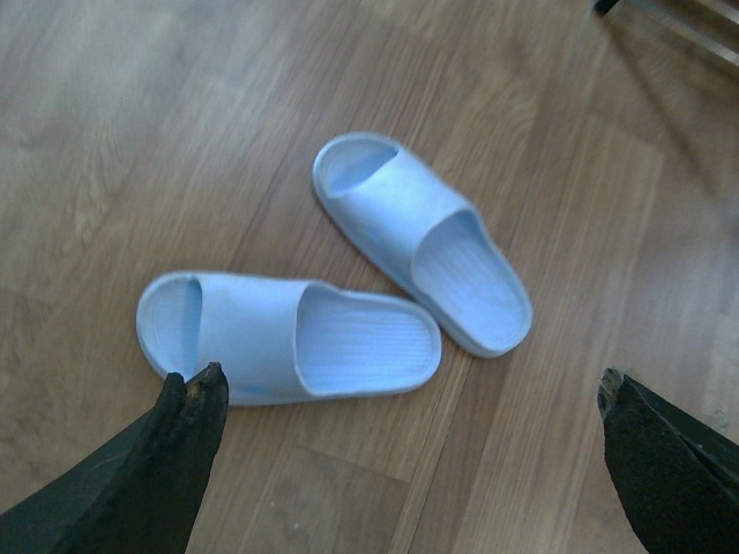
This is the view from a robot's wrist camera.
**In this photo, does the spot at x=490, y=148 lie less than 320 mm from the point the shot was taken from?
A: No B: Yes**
A

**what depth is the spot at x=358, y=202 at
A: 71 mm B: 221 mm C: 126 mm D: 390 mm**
D

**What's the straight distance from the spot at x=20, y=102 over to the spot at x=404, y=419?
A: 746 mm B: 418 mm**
B

